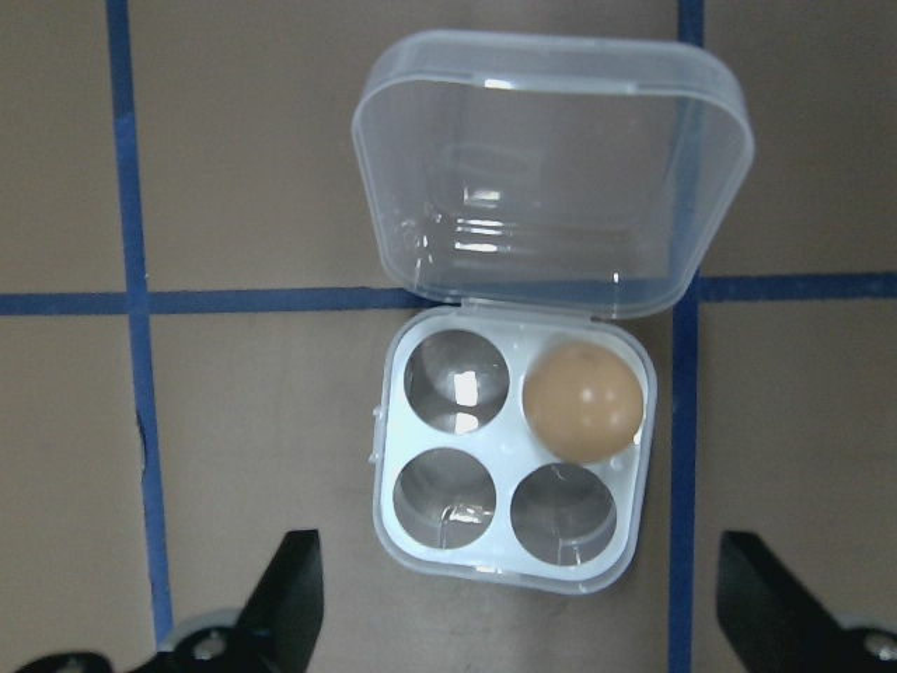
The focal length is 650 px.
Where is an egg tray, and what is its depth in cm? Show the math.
Pixel: (474, 504)
Edges: (375, 424), (646, 465)
Apparent size = sqrt((646 - 375)^2 + (465 - 424)^2) = 274 px
True size: about 10.3 cm
Depth = focal length * true size / apparent size = 650 * 10.3 / 274 = 24.4 cm
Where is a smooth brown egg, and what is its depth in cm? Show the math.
Pixel: (583, 403)
Edges: (554, 349), (612, 455)
Apparent size = sqrt((612 - 554)^2 + (455 - 349)^2) = 121 px
True size: about 4.1 cm
Depth = focal length * true size / apparent size = 650 * 4.1 / 121 = 22.0 cm
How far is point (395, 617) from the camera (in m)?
0.292
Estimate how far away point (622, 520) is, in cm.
24.5
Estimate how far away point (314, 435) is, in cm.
28.7
